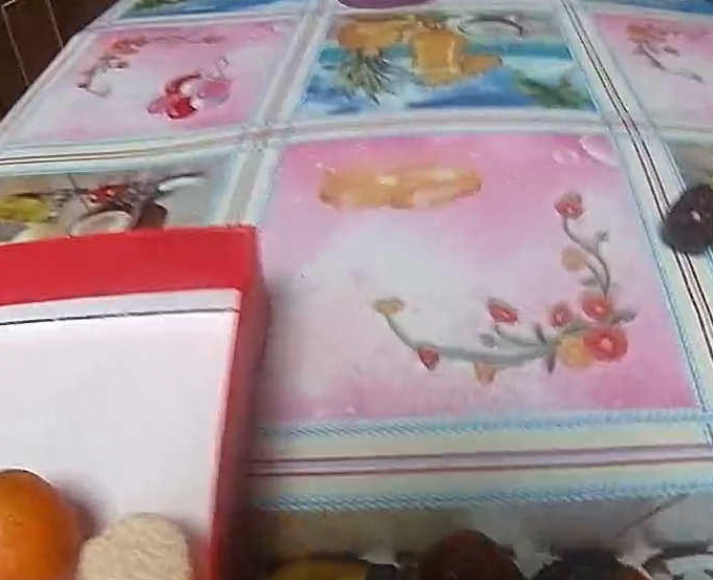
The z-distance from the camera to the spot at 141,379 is 17 cm.
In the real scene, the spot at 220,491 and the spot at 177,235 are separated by 7 cm, point to point.
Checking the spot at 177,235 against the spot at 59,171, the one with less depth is the spot at 177,235.
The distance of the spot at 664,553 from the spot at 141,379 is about 14 cm.
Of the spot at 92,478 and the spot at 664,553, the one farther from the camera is the spot at 92,478.
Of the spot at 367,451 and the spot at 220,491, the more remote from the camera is the spot at 367,451.
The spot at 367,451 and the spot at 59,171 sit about 20 cm from each other.
